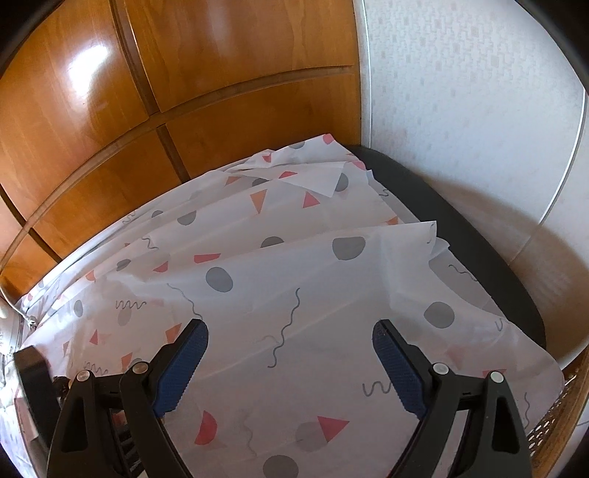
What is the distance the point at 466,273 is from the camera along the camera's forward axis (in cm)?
21.7

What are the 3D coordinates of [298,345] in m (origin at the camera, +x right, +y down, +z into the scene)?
(0.009, 0.084, 0.202)

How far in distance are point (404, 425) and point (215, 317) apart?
220mm

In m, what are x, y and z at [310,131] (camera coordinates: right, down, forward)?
(0.042, -0.251, 0.402)

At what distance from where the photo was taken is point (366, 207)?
0.980 feet

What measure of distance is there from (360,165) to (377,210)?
84mm

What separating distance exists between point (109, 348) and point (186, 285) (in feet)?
0.539

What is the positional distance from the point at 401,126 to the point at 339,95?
0.454ft

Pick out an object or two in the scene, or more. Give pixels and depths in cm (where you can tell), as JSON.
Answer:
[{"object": "white wall", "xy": [459, 91]}, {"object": "white patterned cloth", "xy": [294, 279], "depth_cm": 21.9}]

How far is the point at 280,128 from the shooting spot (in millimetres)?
375

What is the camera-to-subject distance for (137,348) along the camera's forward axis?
221mm

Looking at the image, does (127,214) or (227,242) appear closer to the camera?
(227,242)

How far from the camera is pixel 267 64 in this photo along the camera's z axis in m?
0.272

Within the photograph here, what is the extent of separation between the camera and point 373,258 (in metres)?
0.197

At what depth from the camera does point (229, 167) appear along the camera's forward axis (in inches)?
14.88

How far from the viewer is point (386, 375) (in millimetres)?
172

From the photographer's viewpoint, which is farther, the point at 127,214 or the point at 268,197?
the point at 127,214

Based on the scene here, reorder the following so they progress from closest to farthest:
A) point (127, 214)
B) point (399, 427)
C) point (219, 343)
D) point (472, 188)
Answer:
point (399, 427) → point (219, 343) → point (472, 188) → point (127, 214)
